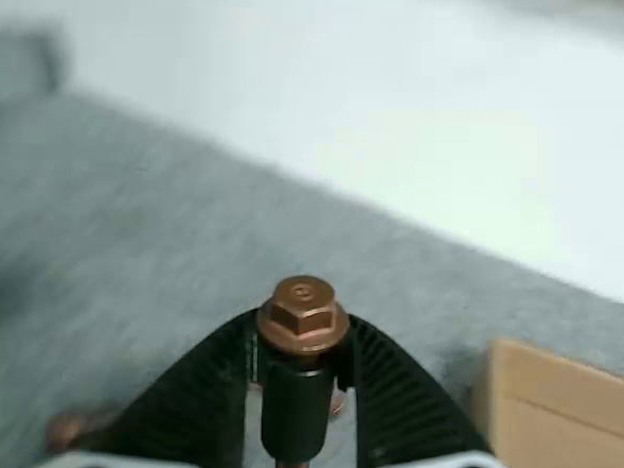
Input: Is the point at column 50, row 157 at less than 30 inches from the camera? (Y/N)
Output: Y
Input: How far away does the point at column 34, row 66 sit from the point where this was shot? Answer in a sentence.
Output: The camera depth at the point at column 34, row 66 is 22.8 inches.
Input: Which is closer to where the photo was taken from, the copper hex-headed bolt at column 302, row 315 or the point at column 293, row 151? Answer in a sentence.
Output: Of the copper hex-headed bolt at column 302, row 315 and the point at column 293, row 151, the camera is closer to the copper hex-headed bolt at column 302, row 315.
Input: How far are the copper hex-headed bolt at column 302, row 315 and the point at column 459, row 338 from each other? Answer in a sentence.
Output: Taking depth into account, the copper hex-headed bolt at column 302, row 315 and the point at column 459, row 338 are 10.3 inches apart.
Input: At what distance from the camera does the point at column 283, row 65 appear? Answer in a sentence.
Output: Along the camera's viewing axis, the point at column 283, row 65 is 18.3 inches out.
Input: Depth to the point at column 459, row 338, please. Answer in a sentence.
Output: From the lens, the point at column 459, row 338 is about 13.5 inches away.
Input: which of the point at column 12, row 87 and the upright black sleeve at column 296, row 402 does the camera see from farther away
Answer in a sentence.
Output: Given the point at column 12, row 87 and the upright black sleeve at column 296, row 402, the farther one from the lens is the point at column 12, row 87.
